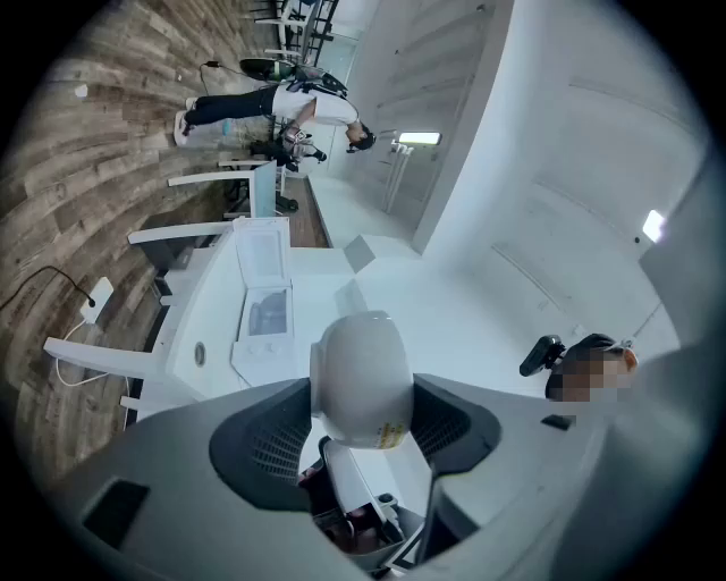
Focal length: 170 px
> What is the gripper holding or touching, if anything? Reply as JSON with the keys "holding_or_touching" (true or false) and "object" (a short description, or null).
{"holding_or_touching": true, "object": "smooth, rounded white object with small yellowish markings"}
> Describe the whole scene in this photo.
A wide fisheye view, turned on its side, shows a bright room with white walls and a wood-look floor. A gripper is in the foreground near a white table with an open white appliance on it. A person in a white top and dark trousers stands further back, and another person's head, with the face blurred, is at the right.
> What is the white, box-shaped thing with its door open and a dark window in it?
It looks like a microwave.
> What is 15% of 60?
9
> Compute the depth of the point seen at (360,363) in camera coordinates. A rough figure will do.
0.1 m
